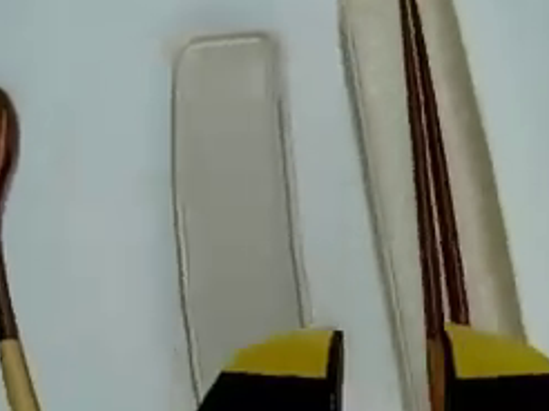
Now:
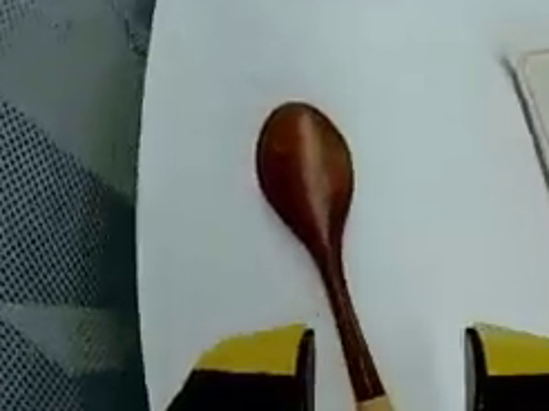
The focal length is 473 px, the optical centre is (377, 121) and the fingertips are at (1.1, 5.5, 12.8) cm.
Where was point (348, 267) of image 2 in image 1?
[3, 231]
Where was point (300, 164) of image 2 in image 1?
out of view
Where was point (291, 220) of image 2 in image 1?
out of view
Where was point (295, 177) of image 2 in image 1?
out of view
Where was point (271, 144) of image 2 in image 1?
out of view
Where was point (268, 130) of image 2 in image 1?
out of view
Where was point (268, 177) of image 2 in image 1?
out of view
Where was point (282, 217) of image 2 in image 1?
out of view
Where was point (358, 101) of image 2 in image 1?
[39, 88]
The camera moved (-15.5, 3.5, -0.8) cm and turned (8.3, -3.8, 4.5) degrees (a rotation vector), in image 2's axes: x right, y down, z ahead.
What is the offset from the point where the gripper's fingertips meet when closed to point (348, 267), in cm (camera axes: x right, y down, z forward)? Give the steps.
Same point in image 1: (3, 231)
Lens distortion: too large to triangulate
Estimated depth ≈ 18.5 cm
Right of the camera ≈ -1.1 cm
Down from the camera ≈ 5.9 cm
From the fingertips = (right, down, depth) - fingertips = (-1.1, 5.9, 18.5) - (1.1, 5.5, 12.8) = (-2.2, 0.4, 5.7) cm
Is that point where the fingertips would close? no
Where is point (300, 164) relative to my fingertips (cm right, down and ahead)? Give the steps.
Same point in image 1: out of view, so can't triangulate
Estimated depth ≈ 19.1 cm
Right of the camera = (x - centre x) · depth / focal length = (300 - 377) · 19.1 / 473 = -3.1 cm
Down from the camera = (y - centre y) · depth / focal length = (164 - 121) · 19.1 / 473 = 1.7 cm
From the fingertips = (right, down, depth) - fingertips = (-3.1, 1.7, 19.1) - (1.1, 5.5, 12.8) = (-4.2, -3.8, 6.3) cm
Is that point where the fingertips would close? no
